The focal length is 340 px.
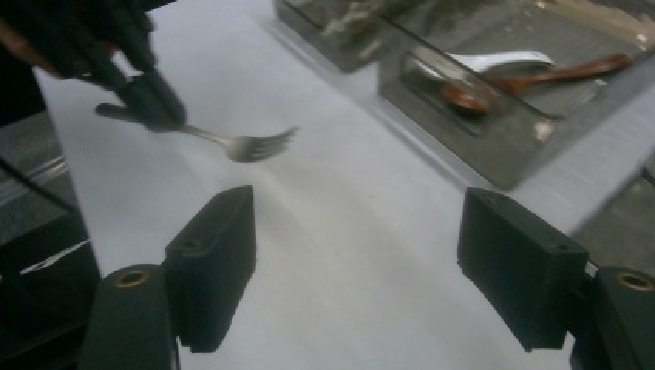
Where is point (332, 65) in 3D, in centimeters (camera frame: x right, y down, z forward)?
(0.7, -12.5, 34.7)

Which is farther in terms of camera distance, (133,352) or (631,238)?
(631,238)

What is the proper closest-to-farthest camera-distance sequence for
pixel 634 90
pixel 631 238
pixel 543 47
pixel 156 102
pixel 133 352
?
pixel 133 352 → pixel 631 238 → pixel 156 102 → pixel 634 90 → pixel 543 47

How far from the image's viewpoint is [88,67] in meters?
0.20

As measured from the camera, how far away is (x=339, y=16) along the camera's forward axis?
0.950 feet

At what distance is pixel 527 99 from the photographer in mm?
294

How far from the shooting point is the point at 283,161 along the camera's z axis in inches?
11.05

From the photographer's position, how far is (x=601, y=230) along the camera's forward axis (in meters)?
0.19

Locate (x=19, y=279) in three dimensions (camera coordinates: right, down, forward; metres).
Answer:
(-0.256, 0.078, 0.278)

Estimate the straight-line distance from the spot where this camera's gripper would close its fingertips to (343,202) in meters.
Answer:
0.14

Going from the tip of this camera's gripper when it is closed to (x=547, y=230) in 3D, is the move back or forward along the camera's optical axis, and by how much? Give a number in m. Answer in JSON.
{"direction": "back", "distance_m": 0.037}

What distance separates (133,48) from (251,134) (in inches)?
4.34

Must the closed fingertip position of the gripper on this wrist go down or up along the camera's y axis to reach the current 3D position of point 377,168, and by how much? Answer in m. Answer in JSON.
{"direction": "up", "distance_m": 0.022}

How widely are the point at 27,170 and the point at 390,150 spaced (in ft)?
5.05

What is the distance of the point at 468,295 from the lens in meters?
0.21

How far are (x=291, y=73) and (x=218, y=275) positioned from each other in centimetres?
30.8

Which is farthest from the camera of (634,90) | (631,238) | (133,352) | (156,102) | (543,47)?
(543,47)

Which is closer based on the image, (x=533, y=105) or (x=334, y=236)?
(x=334, y=236)

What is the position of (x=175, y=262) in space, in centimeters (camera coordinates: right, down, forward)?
(-3.0, 1.5, 6.5)

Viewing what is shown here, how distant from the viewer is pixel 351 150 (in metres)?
0.28

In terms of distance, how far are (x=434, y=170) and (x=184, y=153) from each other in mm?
213

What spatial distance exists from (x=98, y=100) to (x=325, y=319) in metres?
0.32

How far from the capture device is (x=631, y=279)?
0.06m

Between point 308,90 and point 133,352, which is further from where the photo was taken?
point 308,90

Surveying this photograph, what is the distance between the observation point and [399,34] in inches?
9.67

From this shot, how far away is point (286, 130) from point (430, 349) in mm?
204

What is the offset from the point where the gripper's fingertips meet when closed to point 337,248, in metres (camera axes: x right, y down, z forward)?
(-0.001, 0.035, 0.120)
